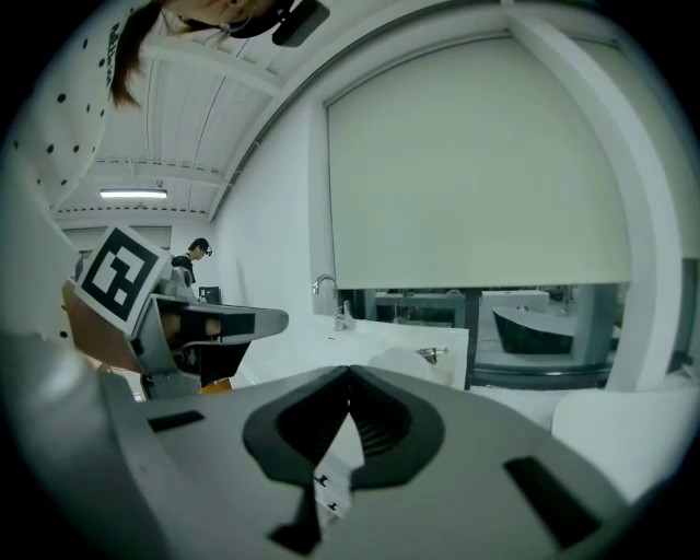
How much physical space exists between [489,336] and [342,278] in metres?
1.333

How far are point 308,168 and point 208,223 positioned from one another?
399.2cm

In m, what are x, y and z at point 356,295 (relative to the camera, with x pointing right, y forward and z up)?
(0.033, 1.236, -0.104)

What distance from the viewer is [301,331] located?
81.6 centimetres

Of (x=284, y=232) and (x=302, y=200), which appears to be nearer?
(x=302, y=200)

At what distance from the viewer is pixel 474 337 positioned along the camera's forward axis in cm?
62.6

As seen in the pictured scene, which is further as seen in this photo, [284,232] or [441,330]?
[284,232]

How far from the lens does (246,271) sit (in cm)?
163.1

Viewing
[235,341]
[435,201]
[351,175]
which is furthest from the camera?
[351,175]

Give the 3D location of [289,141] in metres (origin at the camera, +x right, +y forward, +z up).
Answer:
(-0.500, 1.040, 1.129)

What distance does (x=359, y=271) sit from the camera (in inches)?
37.19

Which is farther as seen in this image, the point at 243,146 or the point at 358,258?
the point at 243,146

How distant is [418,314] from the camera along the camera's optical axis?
1314 millimetres

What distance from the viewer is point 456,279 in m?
0.636

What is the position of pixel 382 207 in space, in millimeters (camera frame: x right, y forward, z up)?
(162, 818, 395)

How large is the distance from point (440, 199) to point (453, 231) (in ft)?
0.513

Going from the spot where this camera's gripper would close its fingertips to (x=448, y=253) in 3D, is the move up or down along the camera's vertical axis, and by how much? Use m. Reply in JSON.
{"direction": "up", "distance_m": 0.178}

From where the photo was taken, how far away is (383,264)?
84.6 cm

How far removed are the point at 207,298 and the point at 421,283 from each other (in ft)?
11.674

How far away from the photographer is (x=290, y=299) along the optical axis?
1.091 meters

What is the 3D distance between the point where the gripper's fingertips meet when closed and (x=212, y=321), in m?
0.110

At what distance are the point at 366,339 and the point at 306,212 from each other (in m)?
0.785

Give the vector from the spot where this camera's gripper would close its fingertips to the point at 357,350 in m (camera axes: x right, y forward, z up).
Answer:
(0.027, 0.475, -0.200)

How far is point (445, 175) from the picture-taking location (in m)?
0.605

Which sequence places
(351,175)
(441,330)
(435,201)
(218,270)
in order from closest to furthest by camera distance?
(441,330), (435,201), (351,175), (218,270)

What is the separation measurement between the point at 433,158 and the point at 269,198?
4.112 ft

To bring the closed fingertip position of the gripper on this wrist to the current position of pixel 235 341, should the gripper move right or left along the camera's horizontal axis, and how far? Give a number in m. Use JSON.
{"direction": "left", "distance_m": 0.095}
